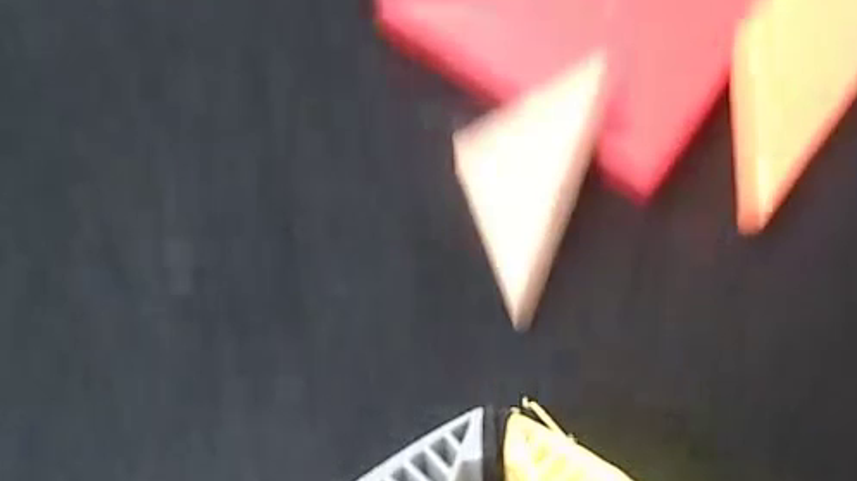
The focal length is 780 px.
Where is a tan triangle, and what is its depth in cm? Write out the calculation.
Position in the image: (530, 176)
Opposite edges: (454, 154), (576, 196)
Span in the image = sqrt((576 - 454)**2 + (196 - 154)**2) = 129 px
True span ~ 2.8 cm
Distance = focal length * true span / span in the image = 780 * 2.8 / 129 = 16.9 cm
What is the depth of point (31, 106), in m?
0.170
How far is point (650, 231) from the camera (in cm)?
16.3
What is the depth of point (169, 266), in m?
0.161
